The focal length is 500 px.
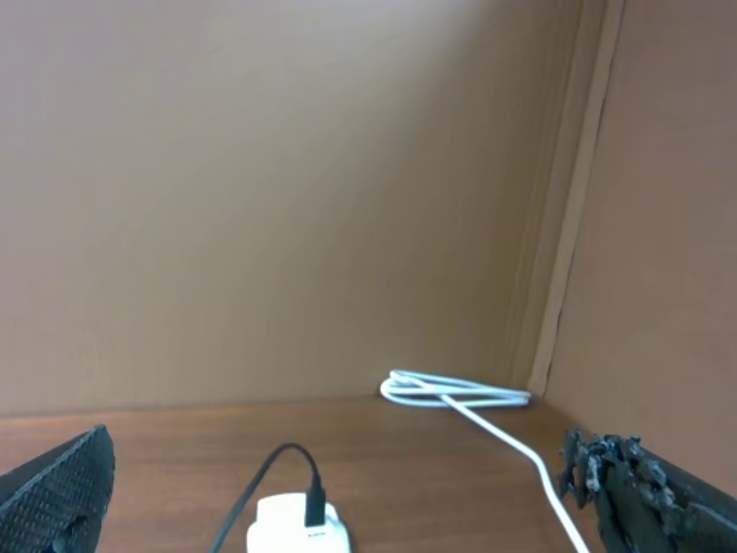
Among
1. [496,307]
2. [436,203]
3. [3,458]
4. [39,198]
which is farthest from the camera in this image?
[496,307]

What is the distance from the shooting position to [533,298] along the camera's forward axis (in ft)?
2.430

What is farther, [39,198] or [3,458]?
[39,198]

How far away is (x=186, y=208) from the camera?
55.5 cm

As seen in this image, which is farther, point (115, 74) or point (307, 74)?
point (307, 74)

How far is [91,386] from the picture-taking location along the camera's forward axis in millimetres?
564

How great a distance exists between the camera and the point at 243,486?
0.471 m

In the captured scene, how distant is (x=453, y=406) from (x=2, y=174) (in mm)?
582

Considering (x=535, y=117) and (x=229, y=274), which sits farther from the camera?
(x=535, y=117)

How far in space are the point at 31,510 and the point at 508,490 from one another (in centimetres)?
51.6

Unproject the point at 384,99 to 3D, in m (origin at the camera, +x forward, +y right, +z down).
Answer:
(0.599, 0.019, -0.213)

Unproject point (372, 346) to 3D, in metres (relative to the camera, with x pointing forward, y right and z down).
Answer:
(0.675, 0.005, 0.094)

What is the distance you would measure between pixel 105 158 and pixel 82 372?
24.2 cm

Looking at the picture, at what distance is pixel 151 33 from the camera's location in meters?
0.501

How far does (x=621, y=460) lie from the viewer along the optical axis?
0.087m

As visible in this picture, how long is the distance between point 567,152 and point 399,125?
0.254 metres

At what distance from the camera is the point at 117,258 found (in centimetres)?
54.2

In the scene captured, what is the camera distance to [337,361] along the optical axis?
0.664 m

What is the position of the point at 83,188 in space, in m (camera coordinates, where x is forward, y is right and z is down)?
(0.515, -0.301, -0.093)

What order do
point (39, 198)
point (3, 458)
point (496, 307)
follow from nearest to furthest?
1. point (3, 458)
2. point (39, 198)
3. point (496, 307)

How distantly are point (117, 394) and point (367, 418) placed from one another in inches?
11.85

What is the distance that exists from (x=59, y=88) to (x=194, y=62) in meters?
0.136

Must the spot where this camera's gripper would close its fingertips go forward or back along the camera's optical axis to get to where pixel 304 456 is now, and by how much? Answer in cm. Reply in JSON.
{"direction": "forward", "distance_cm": 43.0}

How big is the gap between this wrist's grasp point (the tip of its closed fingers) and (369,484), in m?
0.437

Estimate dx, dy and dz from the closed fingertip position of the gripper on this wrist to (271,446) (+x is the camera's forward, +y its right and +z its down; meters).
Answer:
(0.445, -0.103, 0.150)

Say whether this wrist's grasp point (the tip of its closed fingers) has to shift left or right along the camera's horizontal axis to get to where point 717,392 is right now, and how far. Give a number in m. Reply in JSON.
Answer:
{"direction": "right", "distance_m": 0.357}

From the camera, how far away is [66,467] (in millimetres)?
78
